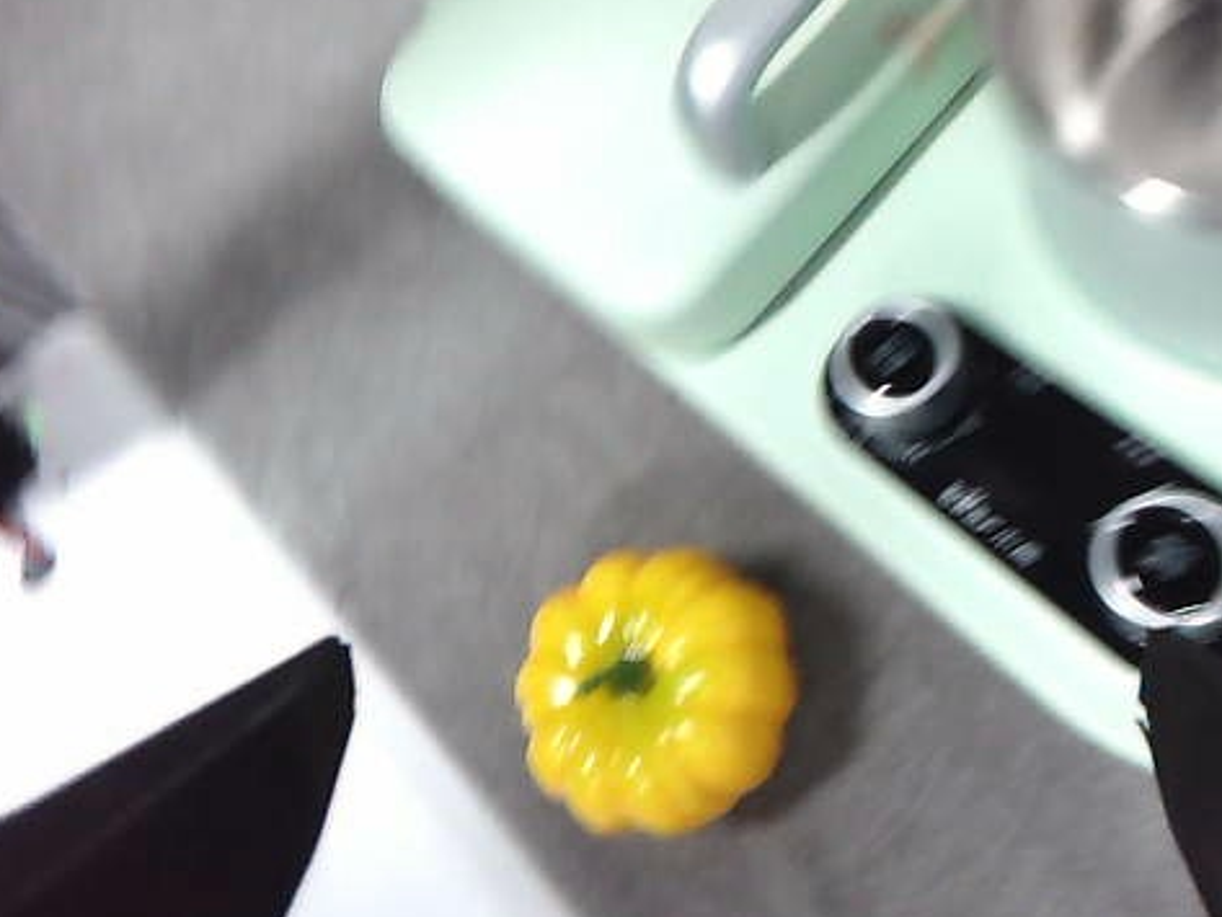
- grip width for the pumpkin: 8.0cm.
